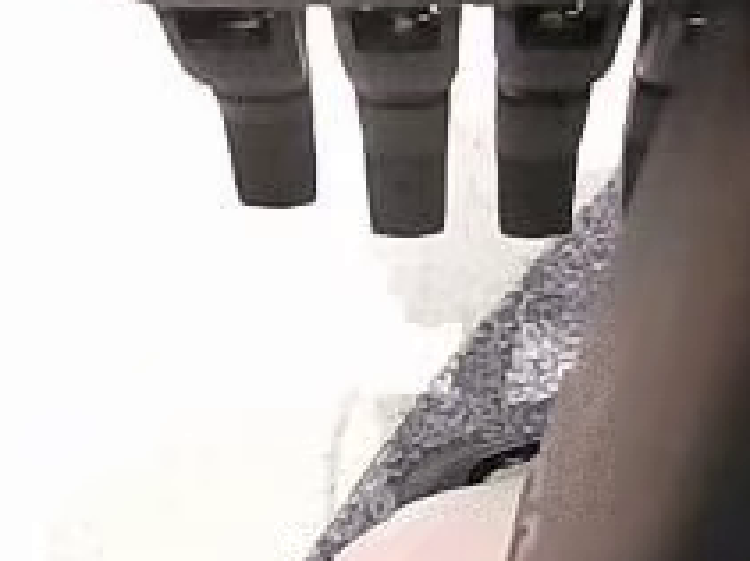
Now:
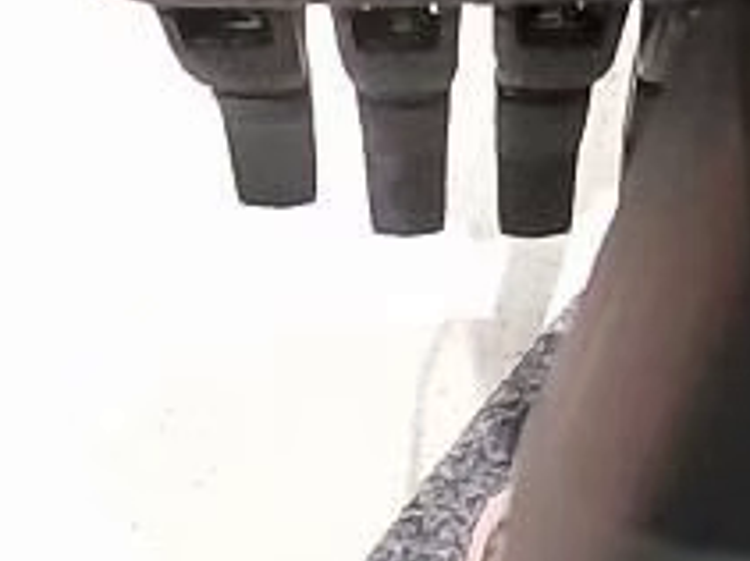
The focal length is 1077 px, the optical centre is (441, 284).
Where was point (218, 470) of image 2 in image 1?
[103, 543]
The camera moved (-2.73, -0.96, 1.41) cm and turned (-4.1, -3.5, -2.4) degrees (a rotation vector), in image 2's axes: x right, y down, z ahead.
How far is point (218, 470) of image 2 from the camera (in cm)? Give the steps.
In image 1: (103, 543)
Lens distortion: small
With the camera's turn undone = (103, 543) rotated by (4.1, 3.5, 2.4) degrees = (170, 447)
Parallax in x = 170 - 218 = -48 px
Pixels from centre = 170 - 441 = -271 px
Depth = (focal length × move right - pixels from centre × move ahead) / parallax = (1077 × (-2.73) - (-271) × 1.41) / (-48) = (-2940.21 - (-382.11)) / (-48) = -2558.1 / (-48) = 53.3 cm
